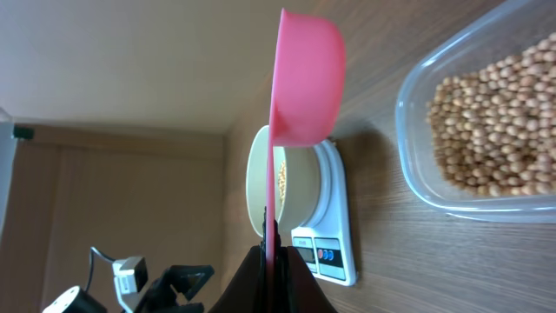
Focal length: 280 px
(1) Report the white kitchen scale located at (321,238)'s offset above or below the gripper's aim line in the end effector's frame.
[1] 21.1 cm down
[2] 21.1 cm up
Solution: [1]
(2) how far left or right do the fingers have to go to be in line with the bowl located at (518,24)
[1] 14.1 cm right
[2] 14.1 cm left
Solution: [1]
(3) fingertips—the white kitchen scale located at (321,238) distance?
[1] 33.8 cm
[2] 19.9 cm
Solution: [1]
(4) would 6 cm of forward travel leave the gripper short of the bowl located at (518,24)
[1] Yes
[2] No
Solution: [1]
